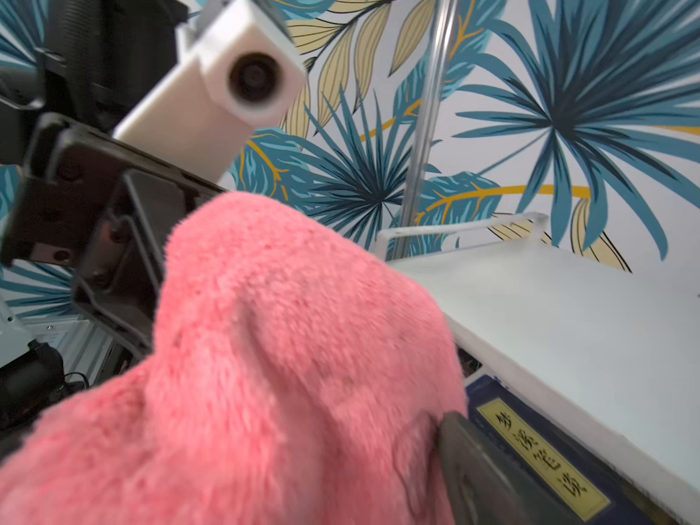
<question>Looking at this photo, what's the depth of the yellow label @ (539, 459)?
A: 26.5 centimeters B: 13.3 centimeters</question>
<answer>A</answer>
<question>Give me the depth of pixel (271, 272).
A: 12.6 centimeters B: 7.5 centimeters</question>
<answer>B</answer>
<question>What's the depth of pixel (205, 71) in this frame?
A: 16.6 centimeters B: 9.8 centimeters</question>
<answer>B</answer>
<question>Is pixel (644, 422) nearer the camera than pixel (459, 492) is?
A: Yes B: No</question>
<answer>B</answer>
<question>Is pixel (239, 300) less than 3.6 centimeters away from where the picture was taken?
A: Yes B: No</question>
<answer>B</answer>
<question>Find the depth of pixel (346, 36).
A: 33.2 centimeters B: 18.0 centimeters C: 61.2 centimeters</question>
<answer>C</answer>
